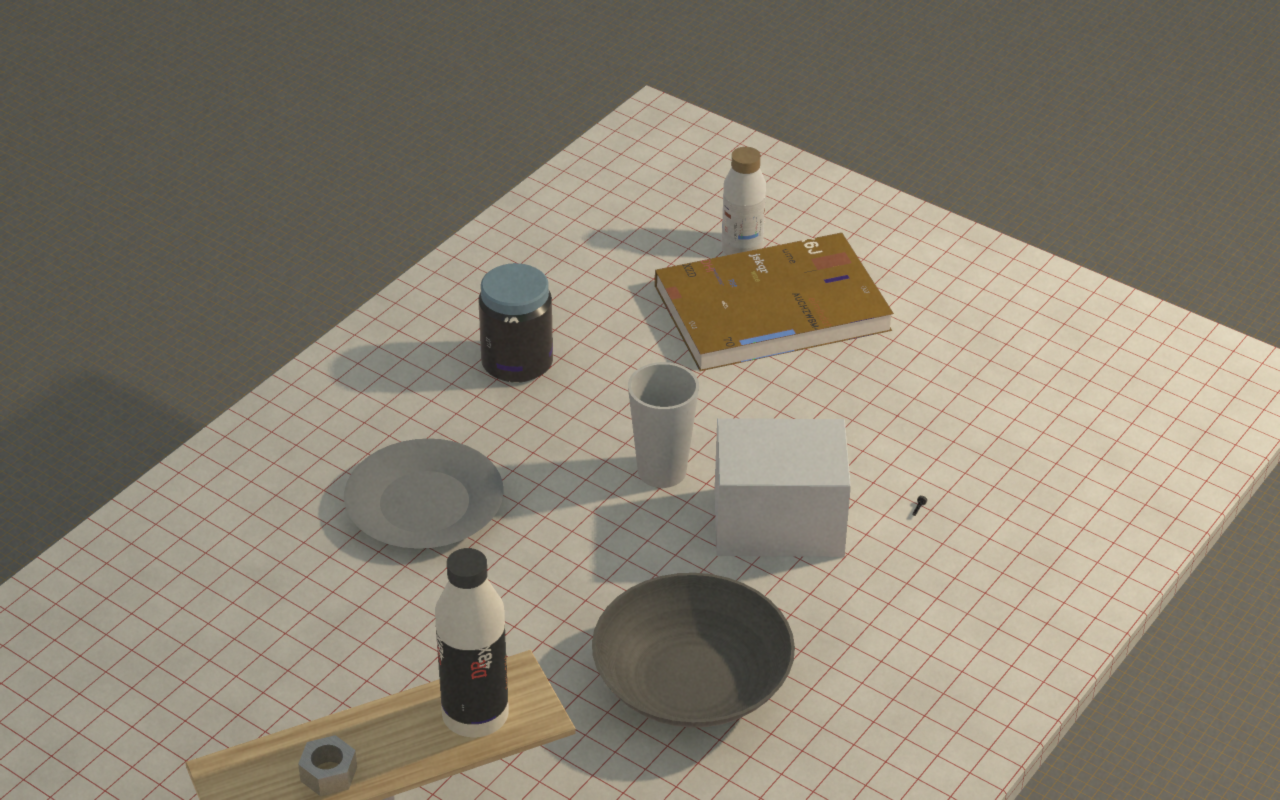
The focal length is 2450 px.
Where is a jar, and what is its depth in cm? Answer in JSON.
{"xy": [515, 323], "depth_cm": 237.0}
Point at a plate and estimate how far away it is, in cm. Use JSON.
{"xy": [423, 493], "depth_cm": 230.3}
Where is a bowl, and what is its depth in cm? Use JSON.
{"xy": [693, 649], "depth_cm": 215.6}
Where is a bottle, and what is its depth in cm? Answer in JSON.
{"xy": [743, 203], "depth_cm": 252.9}
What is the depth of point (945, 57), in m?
4.044
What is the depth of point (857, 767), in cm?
206.2
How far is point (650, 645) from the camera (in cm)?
215.6
